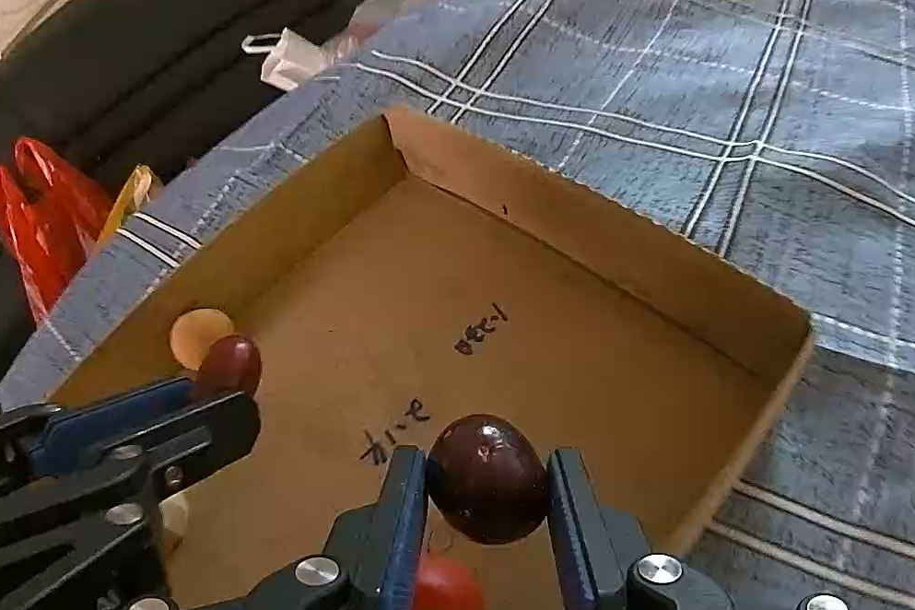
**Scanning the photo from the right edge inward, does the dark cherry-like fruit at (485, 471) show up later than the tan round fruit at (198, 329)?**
No

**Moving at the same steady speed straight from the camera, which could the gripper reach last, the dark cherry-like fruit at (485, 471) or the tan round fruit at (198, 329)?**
The tan round fruit

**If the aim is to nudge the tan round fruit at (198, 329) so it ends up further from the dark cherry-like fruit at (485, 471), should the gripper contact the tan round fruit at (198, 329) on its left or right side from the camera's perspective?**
Right

